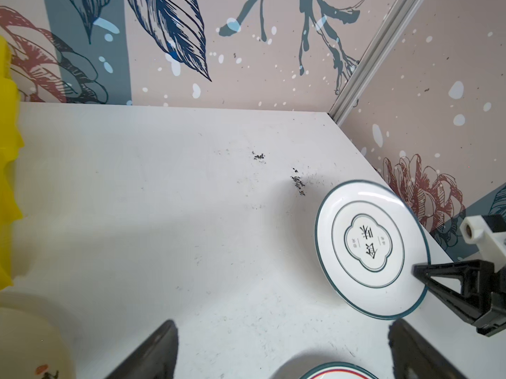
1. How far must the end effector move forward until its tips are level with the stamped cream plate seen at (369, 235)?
roughly 0.225 meters
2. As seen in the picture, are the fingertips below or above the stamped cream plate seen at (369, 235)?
below
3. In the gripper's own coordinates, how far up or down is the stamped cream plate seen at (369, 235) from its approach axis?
down by 0.120 meters
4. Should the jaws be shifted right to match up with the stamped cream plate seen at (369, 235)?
yes
